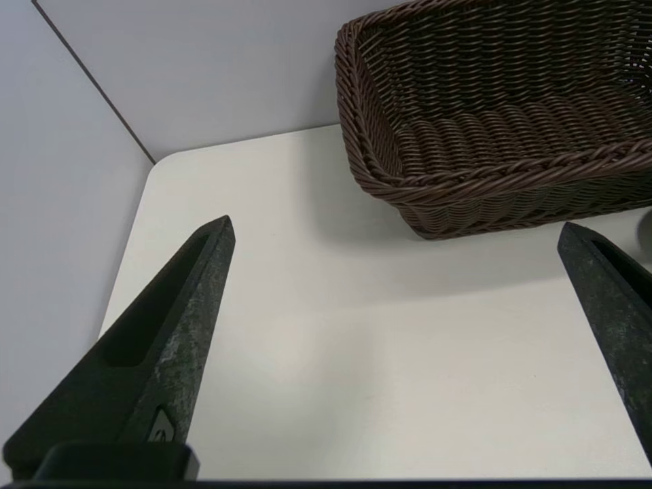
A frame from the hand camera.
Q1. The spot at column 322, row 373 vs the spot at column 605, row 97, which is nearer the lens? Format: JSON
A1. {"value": "spot at column 322, row 373"}

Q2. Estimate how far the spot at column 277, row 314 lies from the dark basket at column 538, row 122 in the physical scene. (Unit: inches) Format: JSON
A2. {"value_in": 11.0}

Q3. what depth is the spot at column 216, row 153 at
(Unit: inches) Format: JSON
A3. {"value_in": 18.4}

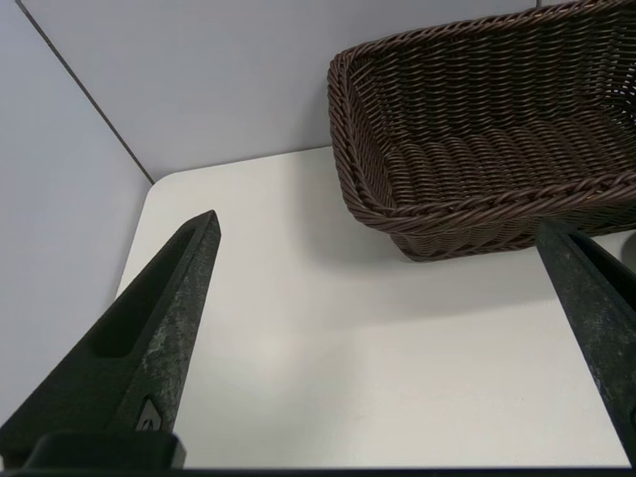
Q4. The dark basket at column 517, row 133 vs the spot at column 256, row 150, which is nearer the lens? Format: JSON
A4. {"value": "dark basket at column 517, row 133"}

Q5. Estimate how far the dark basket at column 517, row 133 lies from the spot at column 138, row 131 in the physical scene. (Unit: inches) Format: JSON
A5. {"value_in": 14.7}

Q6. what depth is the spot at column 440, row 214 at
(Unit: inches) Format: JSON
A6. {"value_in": 9.7}

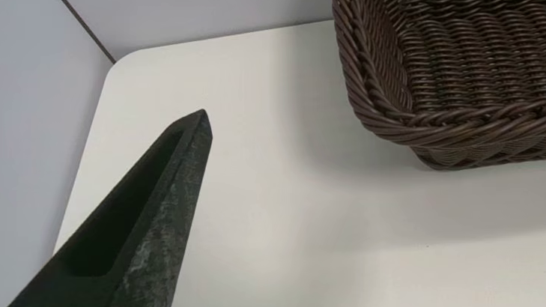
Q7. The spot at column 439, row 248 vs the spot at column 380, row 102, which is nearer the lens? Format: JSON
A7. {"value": "spot at column 380, row 102"}

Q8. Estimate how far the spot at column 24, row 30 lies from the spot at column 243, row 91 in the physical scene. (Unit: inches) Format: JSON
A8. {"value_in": 6.3}

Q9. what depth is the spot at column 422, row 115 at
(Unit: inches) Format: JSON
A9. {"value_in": 8.6}

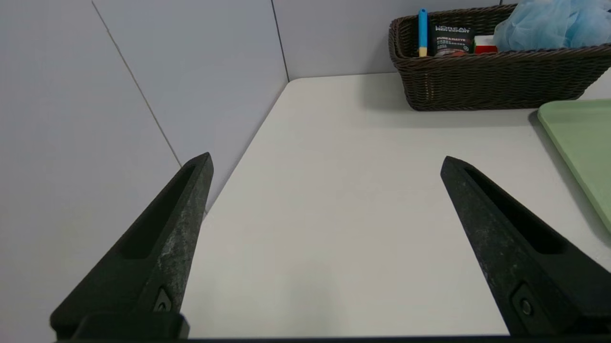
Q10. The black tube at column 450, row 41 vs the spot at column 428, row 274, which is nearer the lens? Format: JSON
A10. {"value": "spot at column 428, row 274"}

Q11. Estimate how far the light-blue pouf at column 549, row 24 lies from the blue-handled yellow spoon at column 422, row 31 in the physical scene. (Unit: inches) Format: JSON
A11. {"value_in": 7.2}

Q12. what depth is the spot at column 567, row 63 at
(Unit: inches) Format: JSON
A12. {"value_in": 14.8}

